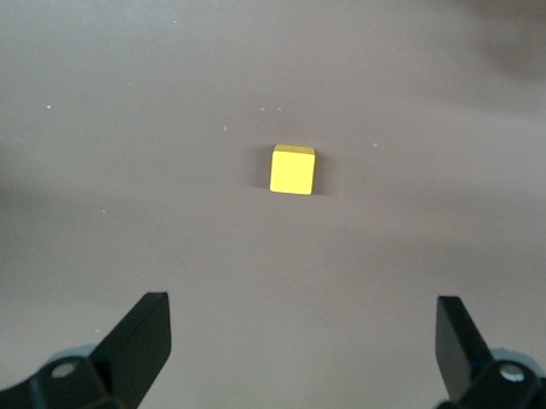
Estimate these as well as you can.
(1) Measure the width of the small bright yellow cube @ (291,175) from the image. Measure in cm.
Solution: 4.9 centimetres, roughly.
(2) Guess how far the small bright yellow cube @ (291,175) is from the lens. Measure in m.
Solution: The camera is 0.549 metres from the small bright yellow cube @ (291,175).
